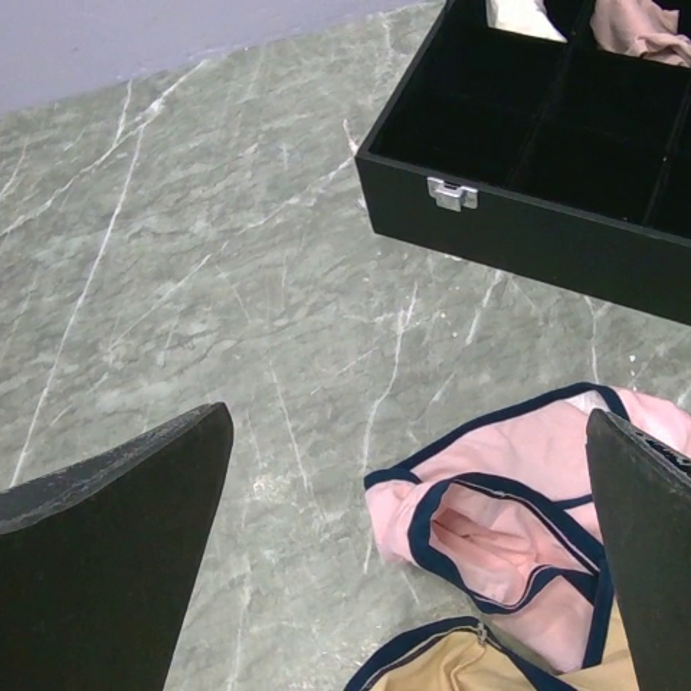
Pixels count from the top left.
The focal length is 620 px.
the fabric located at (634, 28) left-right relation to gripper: Right
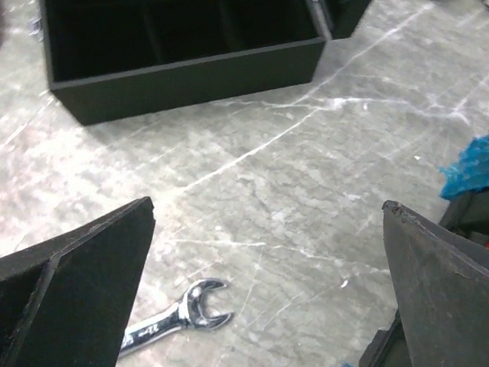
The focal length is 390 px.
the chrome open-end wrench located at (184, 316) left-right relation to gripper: Left
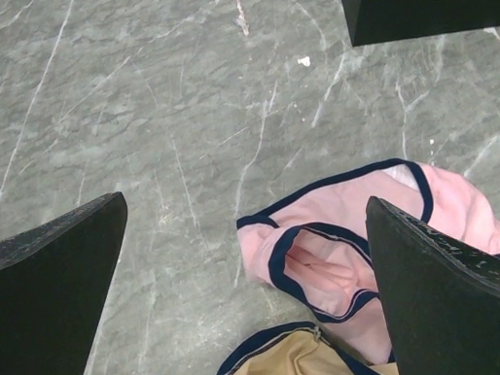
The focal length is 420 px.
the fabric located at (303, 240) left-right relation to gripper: Right
